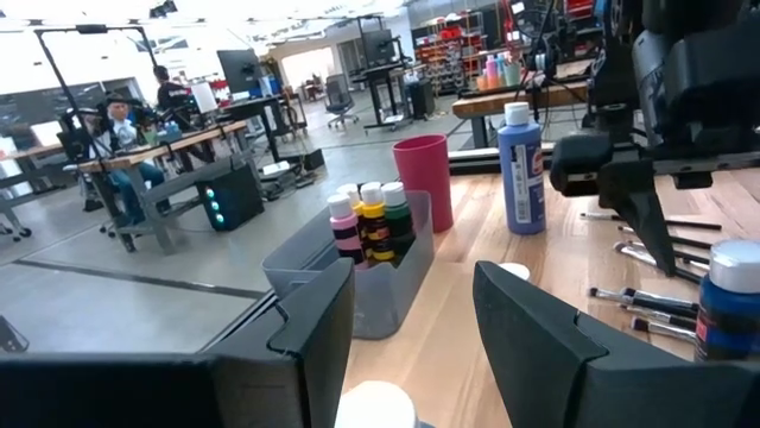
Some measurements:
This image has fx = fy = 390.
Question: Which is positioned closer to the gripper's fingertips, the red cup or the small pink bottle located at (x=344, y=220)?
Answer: The small pink bottle.

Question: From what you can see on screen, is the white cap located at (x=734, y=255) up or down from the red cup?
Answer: Down.

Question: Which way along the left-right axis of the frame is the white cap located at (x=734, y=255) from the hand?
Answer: Right.

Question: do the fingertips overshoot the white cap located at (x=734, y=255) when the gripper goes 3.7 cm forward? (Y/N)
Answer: N.

